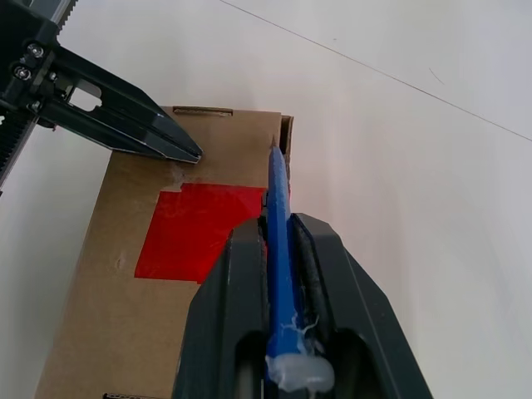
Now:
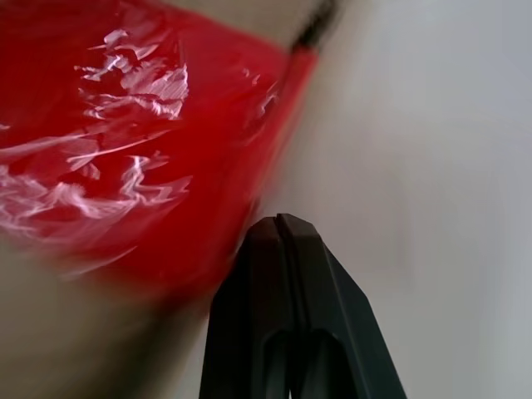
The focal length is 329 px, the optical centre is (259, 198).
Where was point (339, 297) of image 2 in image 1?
on the gripper
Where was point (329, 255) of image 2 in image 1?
on the gripper
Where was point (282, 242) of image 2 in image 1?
on the gripper
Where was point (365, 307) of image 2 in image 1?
on the gripper
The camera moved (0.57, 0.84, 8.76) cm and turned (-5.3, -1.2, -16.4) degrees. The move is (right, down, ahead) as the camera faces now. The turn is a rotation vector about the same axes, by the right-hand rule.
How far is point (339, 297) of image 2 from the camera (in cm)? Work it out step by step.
Match in image 1: it moves with the camera, so can't triangulate
Depth ≈ 6.3 cm
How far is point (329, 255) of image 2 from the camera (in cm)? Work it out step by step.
Match in image 1: it moves with the camera, so can't triangulate
Depth ≈ 7.2 cm
